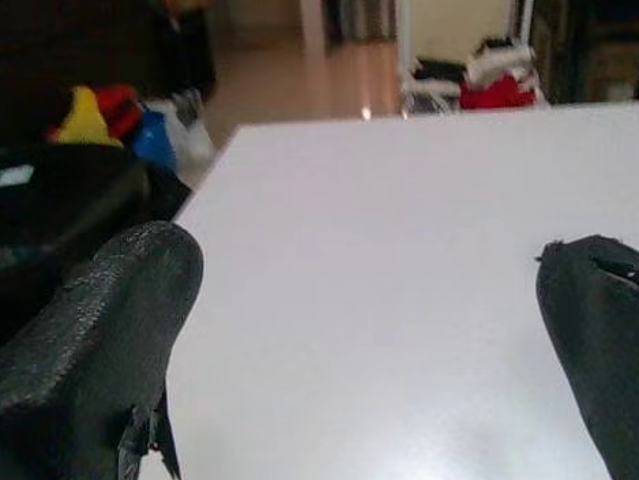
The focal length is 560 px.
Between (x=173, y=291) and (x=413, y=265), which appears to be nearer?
(x=173, y=291)

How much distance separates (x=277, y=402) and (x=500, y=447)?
0.118 m

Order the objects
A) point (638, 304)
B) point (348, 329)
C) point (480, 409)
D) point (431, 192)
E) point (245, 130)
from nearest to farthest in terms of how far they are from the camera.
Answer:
point (638, 304)
point (480, 409)
point (348, 329)
point (431, 192)
point (245, 130)

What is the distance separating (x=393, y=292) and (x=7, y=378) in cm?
33.1

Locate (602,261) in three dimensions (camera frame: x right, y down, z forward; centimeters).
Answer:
(4.3, 0.3, 8.4)

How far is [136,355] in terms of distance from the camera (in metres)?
0.076

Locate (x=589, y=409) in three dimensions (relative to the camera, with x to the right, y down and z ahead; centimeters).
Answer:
(4.2, 2.6, 8.6)

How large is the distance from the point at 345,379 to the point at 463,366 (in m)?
0.067

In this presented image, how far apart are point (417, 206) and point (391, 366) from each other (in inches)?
7.59

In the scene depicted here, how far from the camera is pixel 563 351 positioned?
95mm

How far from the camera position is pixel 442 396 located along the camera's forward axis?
29.7 cm

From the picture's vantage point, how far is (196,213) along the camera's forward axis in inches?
19.84

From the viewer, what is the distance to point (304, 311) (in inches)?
14.70

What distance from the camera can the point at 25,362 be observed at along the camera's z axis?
62 millimetres

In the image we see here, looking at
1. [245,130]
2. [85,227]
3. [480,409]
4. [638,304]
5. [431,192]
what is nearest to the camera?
[638,304]

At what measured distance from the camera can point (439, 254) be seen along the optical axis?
0.413 m

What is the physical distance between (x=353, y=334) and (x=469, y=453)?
0.344 feet

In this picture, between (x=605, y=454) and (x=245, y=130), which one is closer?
(x=605, y=454)

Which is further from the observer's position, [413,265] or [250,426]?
[413,265]

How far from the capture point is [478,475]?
0.256 m

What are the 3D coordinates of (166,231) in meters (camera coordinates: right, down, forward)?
(-0.026, -0.001, 0.094)

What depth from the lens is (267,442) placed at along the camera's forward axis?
0.288 m
